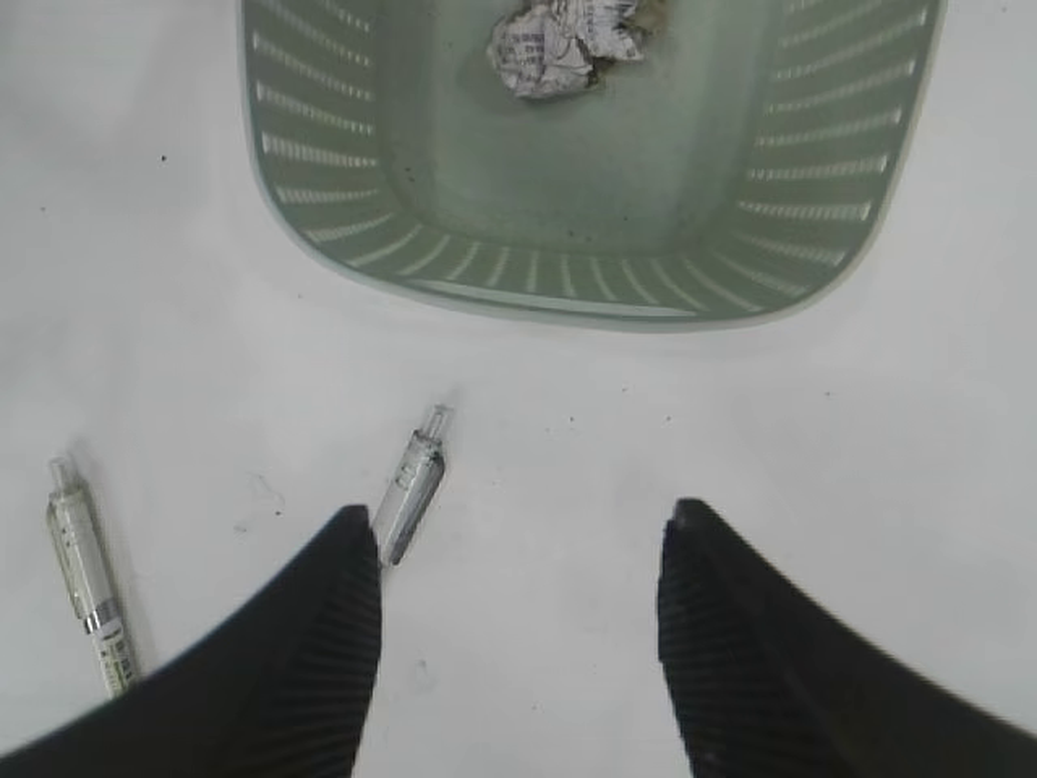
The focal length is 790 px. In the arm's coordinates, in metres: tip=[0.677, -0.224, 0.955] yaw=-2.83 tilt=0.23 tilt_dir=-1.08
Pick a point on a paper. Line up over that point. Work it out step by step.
Paper: pixel (548, 49)
Spot straight below the gripper: (523, 339)
Offset right in the image ≈ 0.008 m
Offset up in the image ≈ 0.092 m
Image right, in the arm's axes = (cos(yaw), sin(yaw)) = (cos(-2.83), sin(-2.83)) = (-0.952, -0.307)
Image up, in the arm's axes = (-sin(yaw), cos(yaw)) = (0.307, -0.952)
Move = offset right × image right + offset up × image up = 0.008 × (-0.952, -0.307) + 0.092 × (0.307, -0.952) = (0.021, -0.090) m
Goal = tip + move = (0.677, -0.224) + (0.021, -0.090) = (0.698, -0.314) m
Length of the move = √(0.021² + (-0.090)²) = 0.092 m
Already lined up (within 0.02 m)? 0.092 ≥ 0.02, so no
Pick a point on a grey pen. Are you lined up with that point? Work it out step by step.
Grey pen: pixel (70, 509)
Spot straight below the gripper: (523, 339)
Offset right in the image ≈ -0.158 m
Offset up in the image ≈ -0.060 m
Image right, in the arm's axes = (cos(yaw), sin(yaw)) = (cos(-2.83), sin(-2.83)) = (-0.952, -0.307)
Image up, in the arm's axes = (-sin(yaw), cos(yaw)) = (0.307, -0.952)
Move = offset right × image right + offset up × image up = -0.158 × (-0.952, -0.307) + (-0.060) × (0.307, -0.952) = (0.132, 0.106) m
Goal = tip + move = (0.677, -0.224) + (0.132, 0.106) = (0.809, -0.118) m
Length of the move = √(0.132² + 0.106²) = 0.169 m
Lined up (within 0.02 m)? 0.169 ≥ 0.02, so no
